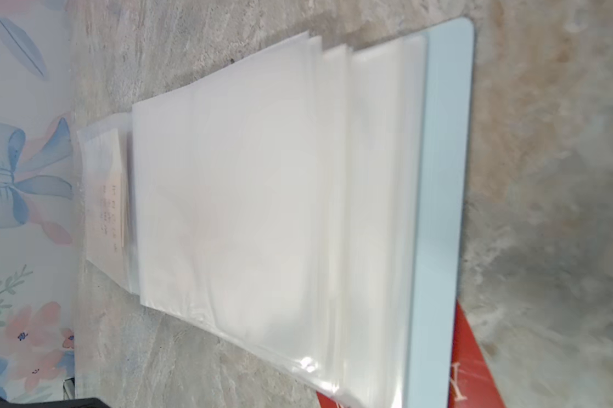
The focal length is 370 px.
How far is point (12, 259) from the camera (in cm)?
56.0
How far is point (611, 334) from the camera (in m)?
0.10
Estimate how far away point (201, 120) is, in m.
0.23
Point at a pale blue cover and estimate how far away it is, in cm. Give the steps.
Location: (443, 218)
Endpoints: (415, 228), (461, 231)
Span in the image = sqrt((461 - 415)^2 + (231 - 228)^2) = 46 px
Real span: about 1.7 cm
Distance = focal length * real span / span in the image = 370 * 1.7 / 46 = 13.7 cm
